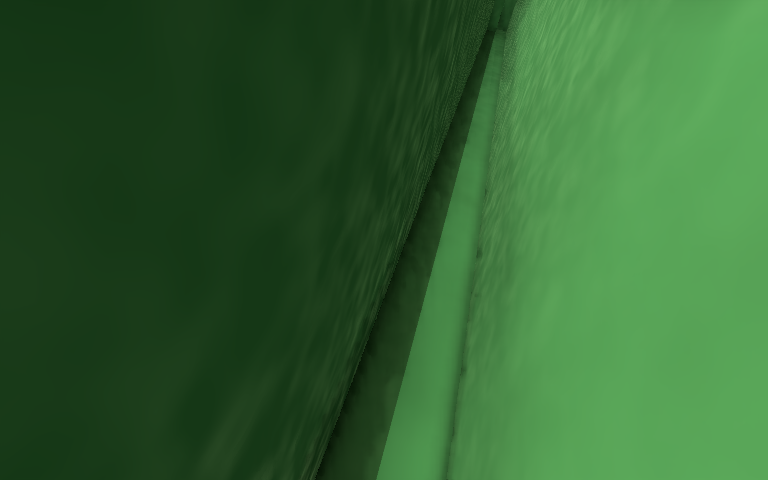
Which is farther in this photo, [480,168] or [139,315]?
[480,168]

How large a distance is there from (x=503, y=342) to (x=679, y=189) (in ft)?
1.19

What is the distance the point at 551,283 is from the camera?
43.1cm

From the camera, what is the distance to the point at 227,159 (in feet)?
0.38

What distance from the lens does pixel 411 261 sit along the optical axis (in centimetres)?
106.4

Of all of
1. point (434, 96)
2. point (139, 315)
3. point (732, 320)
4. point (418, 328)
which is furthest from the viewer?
point (418, 328)

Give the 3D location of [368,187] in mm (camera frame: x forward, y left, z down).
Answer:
(338, 14, -49)

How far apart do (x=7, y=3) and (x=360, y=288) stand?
0.44 meters

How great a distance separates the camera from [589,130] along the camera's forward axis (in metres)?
0.46

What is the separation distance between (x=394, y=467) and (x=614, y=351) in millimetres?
529

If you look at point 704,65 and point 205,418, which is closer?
point 205,418

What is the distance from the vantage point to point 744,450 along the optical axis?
0.15 metres

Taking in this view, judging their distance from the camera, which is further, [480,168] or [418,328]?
[480,168]

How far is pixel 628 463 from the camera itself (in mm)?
219

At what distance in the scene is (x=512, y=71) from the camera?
1817 millimetres

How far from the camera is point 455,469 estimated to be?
610 millimetres

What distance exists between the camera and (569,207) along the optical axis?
1.470 ft

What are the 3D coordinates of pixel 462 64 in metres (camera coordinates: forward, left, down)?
(1.298, -0.280, -0.625)

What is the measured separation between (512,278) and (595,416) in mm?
361

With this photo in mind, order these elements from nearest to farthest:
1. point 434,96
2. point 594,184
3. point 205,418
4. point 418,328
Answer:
point 205,418, point 594,184, point 434,96, point 418,328

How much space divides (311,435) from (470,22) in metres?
1.11

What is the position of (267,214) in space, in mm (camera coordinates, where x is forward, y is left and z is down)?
(153, 49, -11)

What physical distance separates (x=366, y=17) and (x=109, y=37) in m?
0.16
